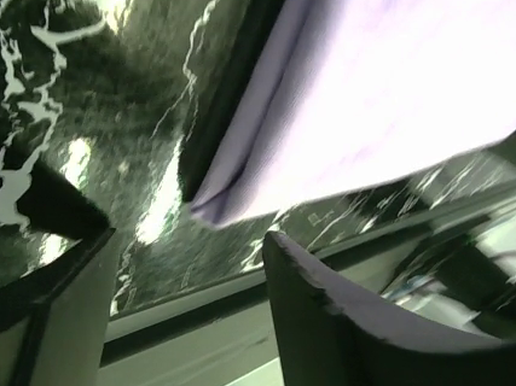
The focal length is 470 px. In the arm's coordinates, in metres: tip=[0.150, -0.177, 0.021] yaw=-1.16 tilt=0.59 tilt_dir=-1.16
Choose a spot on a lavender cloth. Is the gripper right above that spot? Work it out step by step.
Lavender cloth: at (425, 30)
Where the gripper would land: (162, 208)
Error right in the image ≈ 0.093 m
Error up in the image ≈ 0.043 m
Image right, in the arm's axes = (cos(yaw), sin(yaw)) = (cos(-1.16), sin(-1.16)) = (0.399, -0.917)
Image up, in the arm's axes = (-sin(yaw), cos(yaw)) = (0.917, 0.399)
Move = error right · image right + error up · image up = 0.093 · (0.399, -0.917) + 0.043 · (0.917, 0.399) = (0.077, -0.068) m
Goal = tip + move = (0.150, -0.177) + (0.077, -0.068) = (0.227, -0.245) m
Distance to move = √(0.077² + (-0.068)²) = 0.103 m
Lined up (within 0.02 m)? 0.103 ≥ 0.02, so no
